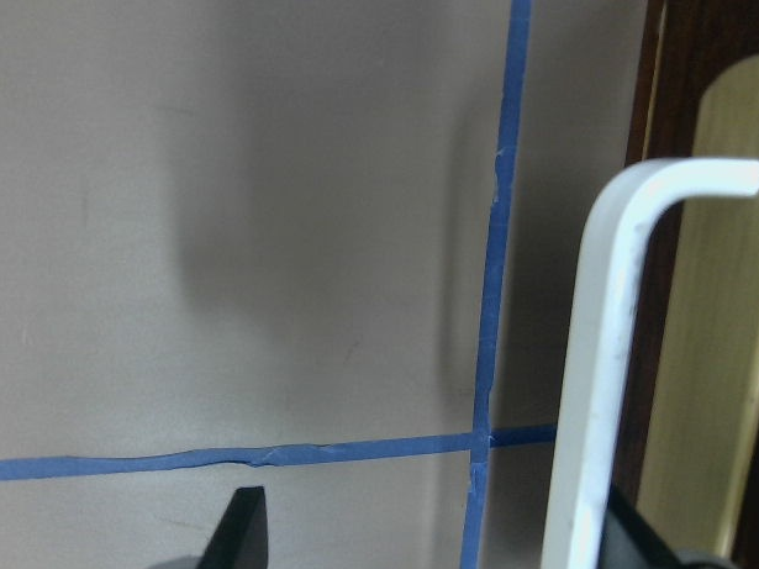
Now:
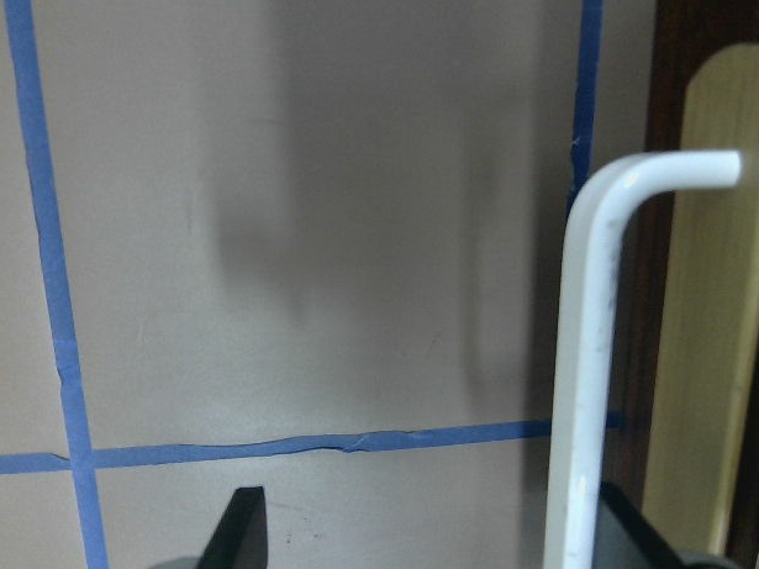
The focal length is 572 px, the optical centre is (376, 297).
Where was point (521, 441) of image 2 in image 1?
[437, 456]
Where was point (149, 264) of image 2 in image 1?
[37, 257]
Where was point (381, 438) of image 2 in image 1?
[292, 452]
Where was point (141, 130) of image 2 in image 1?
[32, 109]
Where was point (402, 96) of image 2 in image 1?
[324, 93]
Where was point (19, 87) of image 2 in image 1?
out of view
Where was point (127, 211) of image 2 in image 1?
[13, 198]
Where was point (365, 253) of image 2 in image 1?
[280, 256]
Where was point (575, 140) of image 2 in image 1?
[500, 150]
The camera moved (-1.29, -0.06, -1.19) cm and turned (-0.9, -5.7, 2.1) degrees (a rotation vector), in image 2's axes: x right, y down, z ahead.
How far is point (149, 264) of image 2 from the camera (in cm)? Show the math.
Match in image 1: (37, 257)
Lens distortion: small
With the camera's turn undone = (37, 257) rotated by (0.9, 5.7, -2.1) degrees = (108, 261)
Parallax in x = 108 - 149 = -41 px
Pixels from centre = 108 - 376 = -268 px
Depth = (focal length × move right - pixels from centre × move ahead) / parallax = (572 × (-1.29) - (-268) × (-1.19)) / (-41) = (-737.88 - 318.92) / (-41) = -1056.8 / (-41) = 25.8 cm
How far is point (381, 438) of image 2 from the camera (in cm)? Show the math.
Match in image 1: (292, 452)
Lens distortion: small
With the camera's turn undone = (292, 452) rotated by (0.9, 5.7, -2.1) degrees = (355, 443)
Parallax in x = 355 - 381 = -26 px
Pixels from centre = 355 - 376 = -21 px
Depth = (focal length × move right - pixels from centre × move ahead) / parallax = (572 × (-1.29) - (-21) × (-1.19)) / (-26) = (-737.88 - 24.99) / (-26) = -762.87 / (-26) = 29.3 cm
